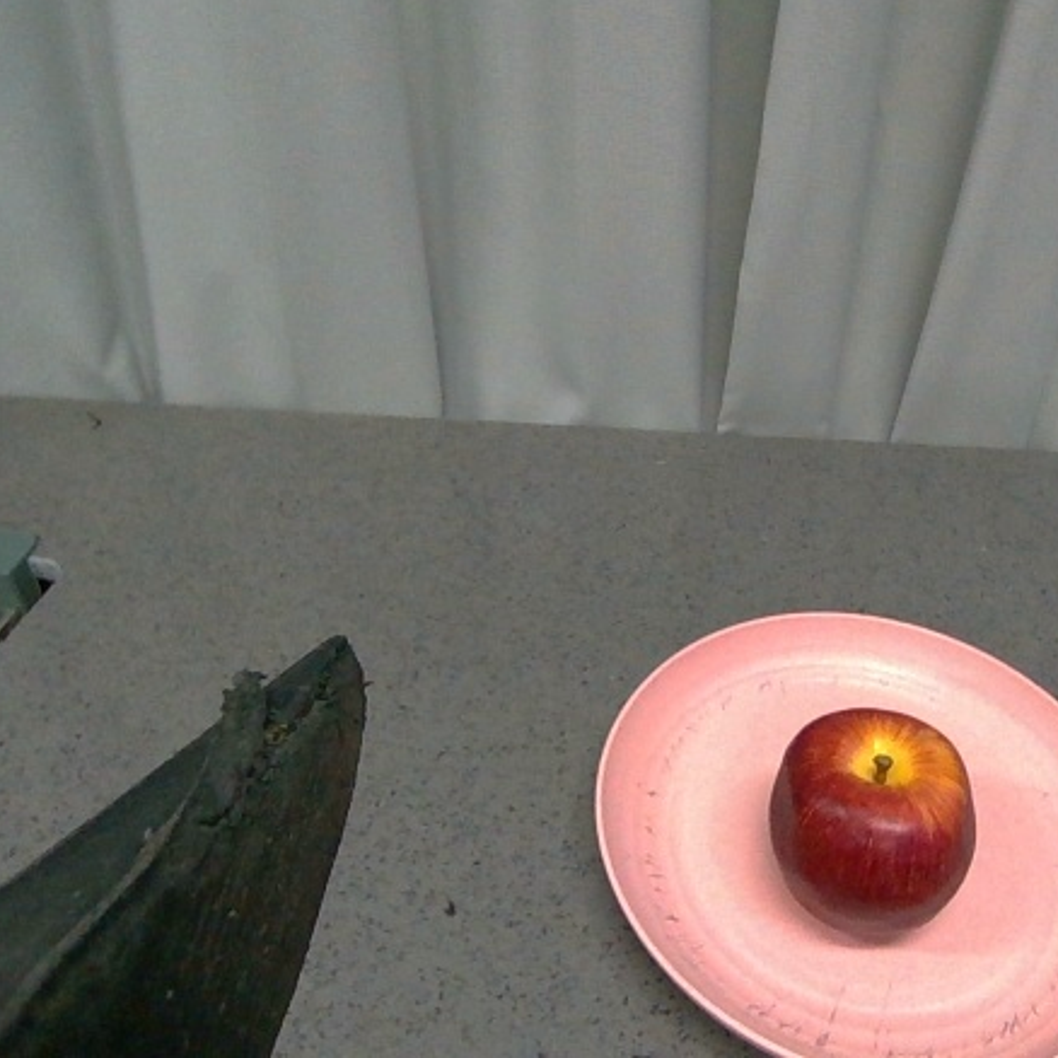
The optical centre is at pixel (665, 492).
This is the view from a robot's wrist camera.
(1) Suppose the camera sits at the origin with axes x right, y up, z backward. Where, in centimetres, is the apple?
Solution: [7.3, -11.8, -33.7]
